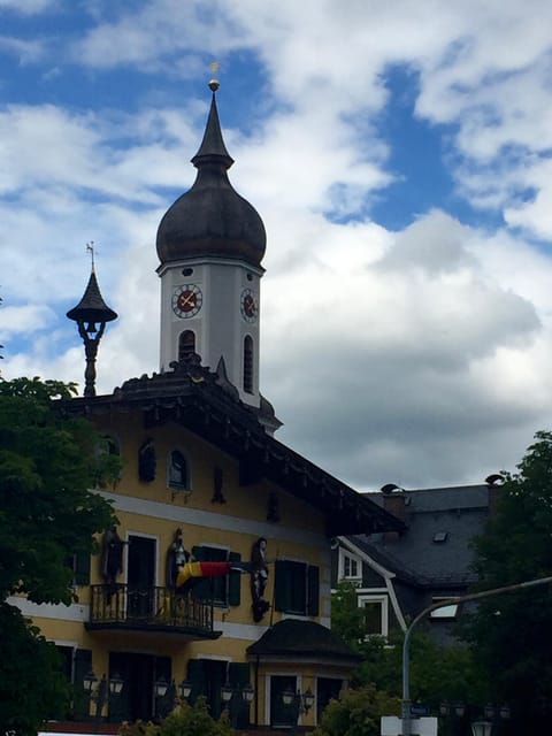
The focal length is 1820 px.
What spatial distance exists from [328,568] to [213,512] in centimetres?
530

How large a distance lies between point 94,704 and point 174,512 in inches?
217

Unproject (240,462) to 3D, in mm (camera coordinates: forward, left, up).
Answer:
(45938, 886, -2397)

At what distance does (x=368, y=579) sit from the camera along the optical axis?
72375mm

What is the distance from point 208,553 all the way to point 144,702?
4.29 meters

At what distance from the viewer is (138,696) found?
138 feet

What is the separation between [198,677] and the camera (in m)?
43.6

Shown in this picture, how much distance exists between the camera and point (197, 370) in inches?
1806

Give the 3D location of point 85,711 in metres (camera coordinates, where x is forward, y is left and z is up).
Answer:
(39.88, 4.17, -7.53)

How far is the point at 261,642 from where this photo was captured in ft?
149

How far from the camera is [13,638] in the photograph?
101 ft

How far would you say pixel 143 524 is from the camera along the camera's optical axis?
140ft

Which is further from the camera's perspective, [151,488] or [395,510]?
[395,510]

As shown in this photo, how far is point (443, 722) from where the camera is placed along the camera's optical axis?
176 ft

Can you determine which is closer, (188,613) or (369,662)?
(188,613)

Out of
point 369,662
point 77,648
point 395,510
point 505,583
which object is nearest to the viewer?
point 77,648

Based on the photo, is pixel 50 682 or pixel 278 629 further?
pixel 278 629

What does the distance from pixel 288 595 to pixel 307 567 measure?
41.6 inches

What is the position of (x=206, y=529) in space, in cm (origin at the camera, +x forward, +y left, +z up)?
(4466, 171, -397)

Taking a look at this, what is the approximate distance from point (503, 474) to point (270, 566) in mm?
7842

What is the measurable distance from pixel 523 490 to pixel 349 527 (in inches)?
205

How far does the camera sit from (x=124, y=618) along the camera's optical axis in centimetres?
4091

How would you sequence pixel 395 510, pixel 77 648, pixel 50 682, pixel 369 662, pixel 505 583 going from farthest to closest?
pixel 395 510 > pixel 369 662 > pixel 505 583 > pixel 77 648 > pixel 50 682
